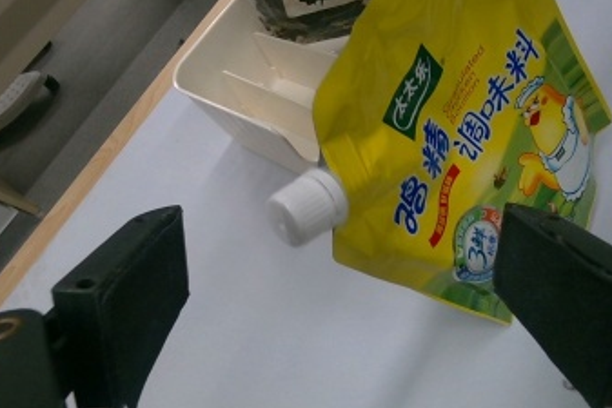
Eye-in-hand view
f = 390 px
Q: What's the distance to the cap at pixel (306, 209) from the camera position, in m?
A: Approx. 0.121 meters.
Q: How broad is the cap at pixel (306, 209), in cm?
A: Approx. 2.6 centimeters.
